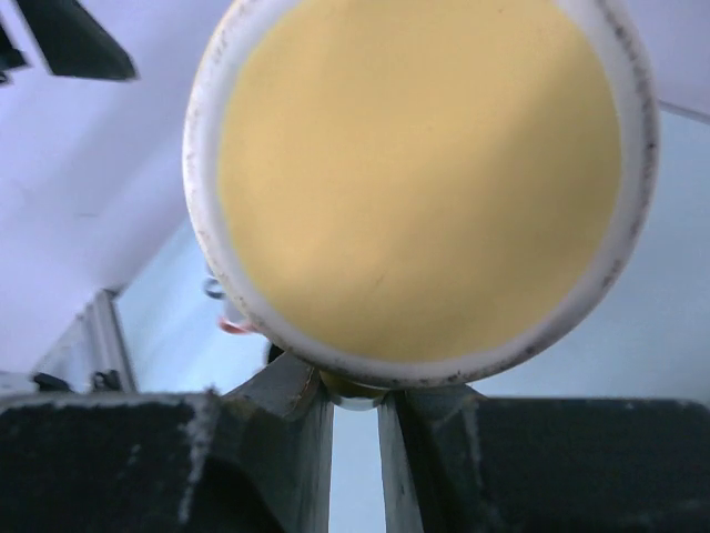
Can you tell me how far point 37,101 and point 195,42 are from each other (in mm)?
252

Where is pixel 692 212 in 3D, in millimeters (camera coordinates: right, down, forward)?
(289, -49, 373)

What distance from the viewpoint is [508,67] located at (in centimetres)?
6.5

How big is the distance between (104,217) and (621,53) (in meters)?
0.88

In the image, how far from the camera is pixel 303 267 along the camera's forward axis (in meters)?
0.07

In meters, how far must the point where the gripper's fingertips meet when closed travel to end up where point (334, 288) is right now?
0.08

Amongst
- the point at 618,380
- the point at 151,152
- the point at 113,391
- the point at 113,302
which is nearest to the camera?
the point at 618,380

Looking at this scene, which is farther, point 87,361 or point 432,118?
point 87,361

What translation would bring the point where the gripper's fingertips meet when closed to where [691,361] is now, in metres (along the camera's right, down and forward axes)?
(0.256, 0.054, 0.180)

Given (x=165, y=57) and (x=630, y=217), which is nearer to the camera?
(x=630, y=217)

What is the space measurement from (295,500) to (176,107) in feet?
2.64

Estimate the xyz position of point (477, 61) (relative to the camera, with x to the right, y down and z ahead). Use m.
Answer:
(0.018, -0.031, 0.065)

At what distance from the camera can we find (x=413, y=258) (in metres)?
0.07

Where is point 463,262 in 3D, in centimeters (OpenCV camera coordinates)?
(1.7, -0.1, 7.1)

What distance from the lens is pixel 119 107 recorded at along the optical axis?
2.278ft

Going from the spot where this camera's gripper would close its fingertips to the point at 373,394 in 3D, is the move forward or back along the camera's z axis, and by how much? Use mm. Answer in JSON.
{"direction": "back", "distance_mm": 47}

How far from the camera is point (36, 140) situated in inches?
26.06

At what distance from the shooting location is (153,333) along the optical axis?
2.317 ft

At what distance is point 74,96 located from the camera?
65.6 centimetres

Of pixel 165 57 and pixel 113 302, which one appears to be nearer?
pixel 165 57

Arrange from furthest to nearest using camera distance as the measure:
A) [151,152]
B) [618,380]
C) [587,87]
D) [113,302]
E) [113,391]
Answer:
1. [113,302]
2. [151,152]
3. [113,391]
4. [618,380]
5. [587,87]

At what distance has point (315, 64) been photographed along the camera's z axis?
0.07 meters

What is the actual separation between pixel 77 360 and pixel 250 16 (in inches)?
35.92

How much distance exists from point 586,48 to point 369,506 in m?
0.43

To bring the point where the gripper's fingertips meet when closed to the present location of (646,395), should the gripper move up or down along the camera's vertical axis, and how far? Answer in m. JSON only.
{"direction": "down", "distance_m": 0.082}

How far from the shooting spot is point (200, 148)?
7.2 cm
